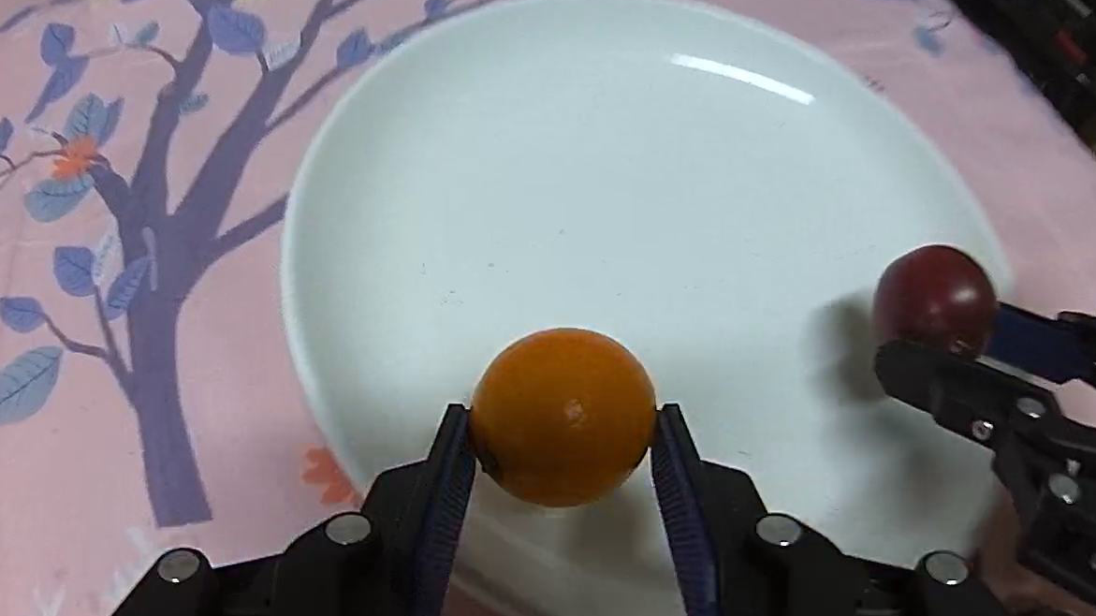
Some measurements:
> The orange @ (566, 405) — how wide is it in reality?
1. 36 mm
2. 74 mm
1
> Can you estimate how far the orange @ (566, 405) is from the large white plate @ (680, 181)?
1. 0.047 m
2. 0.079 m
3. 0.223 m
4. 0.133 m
4
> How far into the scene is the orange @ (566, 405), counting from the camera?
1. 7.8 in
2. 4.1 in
2
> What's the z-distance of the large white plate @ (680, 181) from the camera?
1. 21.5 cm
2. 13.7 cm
1
